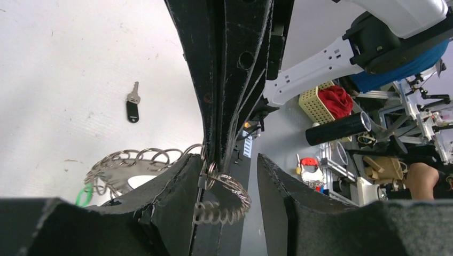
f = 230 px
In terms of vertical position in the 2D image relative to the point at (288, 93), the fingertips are further down.
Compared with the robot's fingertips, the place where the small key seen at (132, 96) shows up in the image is higher.
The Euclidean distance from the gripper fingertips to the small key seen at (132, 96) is 15.2 inches.
